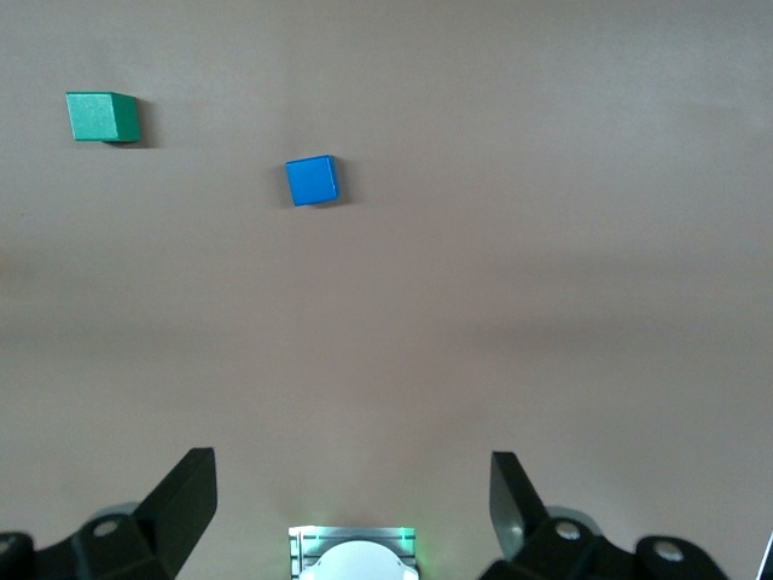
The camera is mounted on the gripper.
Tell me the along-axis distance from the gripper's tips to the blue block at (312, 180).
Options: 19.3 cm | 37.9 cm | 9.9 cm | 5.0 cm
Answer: 37.9 cm
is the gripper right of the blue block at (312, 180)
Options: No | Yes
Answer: Yes
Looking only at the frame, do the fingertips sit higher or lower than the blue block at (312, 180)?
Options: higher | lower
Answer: lower
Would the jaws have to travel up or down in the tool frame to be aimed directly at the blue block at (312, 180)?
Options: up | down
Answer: up
